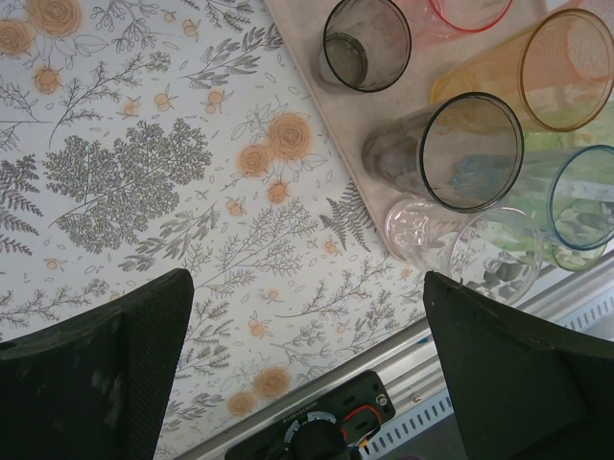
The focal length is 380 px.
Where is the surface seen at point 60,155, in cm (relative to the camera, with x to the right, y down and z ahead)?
(-21.5, -6.7, 33.0)

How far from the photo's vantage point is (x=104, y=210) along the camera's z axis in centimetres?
34.6

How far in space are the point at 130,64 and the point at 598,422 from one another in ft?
1.242

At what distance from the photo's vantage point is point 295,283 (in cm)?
40.1

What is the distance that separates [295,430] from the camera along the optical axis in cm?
42.3

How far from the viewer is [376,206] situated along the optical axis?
0.401 metres

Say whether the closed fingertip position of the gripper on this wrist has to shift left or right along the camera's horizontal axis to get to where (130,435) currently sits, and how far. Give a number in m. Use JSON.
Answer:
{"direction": "left", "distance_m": 0.047}

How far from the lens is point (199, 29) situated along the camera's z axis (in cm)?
33.5

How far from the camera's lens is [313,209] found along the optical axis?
390 mm

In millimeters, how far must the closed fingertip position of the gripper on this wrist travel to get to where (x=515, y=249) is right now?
211

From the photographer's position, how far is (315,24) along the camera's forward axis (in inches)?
13.89

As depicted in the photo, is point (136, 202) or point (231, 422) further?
point (231, 422)

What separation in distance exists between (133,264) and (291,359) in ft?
0.640

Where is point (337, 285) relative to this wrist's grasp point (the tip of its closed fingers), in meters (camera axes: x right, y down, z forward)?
(0.036, 0.041, 0.263)

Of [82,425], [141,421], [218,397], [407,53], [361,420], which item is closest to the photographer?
[82,425]

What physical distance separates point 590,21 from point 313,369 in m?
0.396

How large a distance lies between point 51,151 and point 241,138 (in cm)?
16.7

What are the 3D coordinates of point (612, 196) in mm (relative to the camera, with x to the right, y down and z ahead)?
(251, -28, 302)

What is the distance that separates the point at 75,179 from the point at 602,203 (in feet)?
1.483

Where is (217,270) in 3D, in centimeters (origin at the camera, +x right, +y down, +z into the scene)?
(-8.7, 4.0, 38.0)

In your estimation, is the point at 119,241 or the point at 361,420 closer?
the point at 119,241

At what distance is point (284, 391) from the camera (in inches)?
16.68

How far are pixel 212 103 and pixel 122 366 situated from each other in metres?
0.301

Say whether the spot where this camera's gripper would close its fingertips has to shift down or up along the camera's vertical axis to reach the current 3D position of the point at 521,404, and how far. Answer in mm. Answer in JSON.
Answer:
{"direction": "down", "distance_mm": 19}

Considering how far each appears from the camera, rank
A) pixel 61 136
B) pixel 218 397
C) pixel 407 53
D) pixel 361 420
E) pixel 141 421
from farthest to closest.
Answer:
pixel 361 420, pixel 218 397, pixel 61 136, pixel 407 53, pixel 141 421

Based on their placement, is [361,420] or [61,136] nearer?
[61,136]

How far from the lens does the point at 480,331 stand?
100mm
